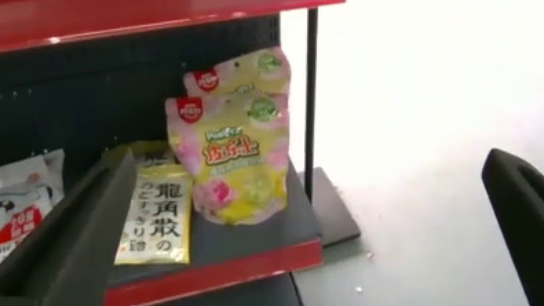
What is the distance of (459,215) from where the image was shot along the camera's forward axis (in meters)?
1.399

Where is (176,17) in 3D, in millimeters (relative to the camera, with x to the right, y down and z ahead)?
(-79, -112, 386)

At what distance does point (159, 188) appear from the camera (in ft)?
2.485

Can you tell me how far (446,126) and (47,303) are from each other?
1.759m

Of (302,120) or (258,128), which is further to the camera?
(302,120)

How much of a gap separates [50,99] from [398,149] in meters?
1.164

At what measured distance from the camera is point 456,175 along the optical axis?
4.978 feet

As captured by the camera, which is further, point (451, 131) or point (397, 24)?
point (397, 24)

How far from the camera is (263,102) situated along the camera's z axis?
0.644m

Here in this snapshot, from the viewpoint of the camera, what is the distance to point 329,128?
5.447 feet

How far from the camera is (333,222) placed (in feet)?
4.356

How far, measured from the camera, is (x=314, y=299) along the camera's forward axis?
3.898 ft

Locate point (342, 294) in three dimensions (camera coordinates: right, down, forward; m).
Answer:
(0.191, 0.383, 1.203)

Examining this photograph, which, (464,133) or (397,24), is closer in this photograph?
(464,133)

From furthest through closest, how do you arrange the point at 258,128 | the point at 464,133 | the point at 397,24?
the point at 397,24 → the point at 464,133 → the point at 258,128

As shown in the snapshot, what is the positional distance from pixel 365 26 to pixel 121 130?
5.163 ft

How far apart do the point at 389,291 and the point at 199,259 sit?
28.33 inches

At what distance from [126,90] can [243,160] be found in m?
0.279

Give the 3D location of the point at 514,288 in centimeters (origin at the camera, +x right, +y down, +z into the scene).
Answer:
(66.7, 37.4, 121.8)

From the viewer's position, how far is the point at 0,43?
359mm

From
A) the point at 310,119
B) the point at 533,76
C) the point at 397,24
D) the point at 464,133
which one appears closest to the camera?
the point at 310,119

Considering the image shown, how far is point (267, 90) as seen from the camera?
725 millimetres

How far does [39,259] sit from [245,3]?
1.136 feet
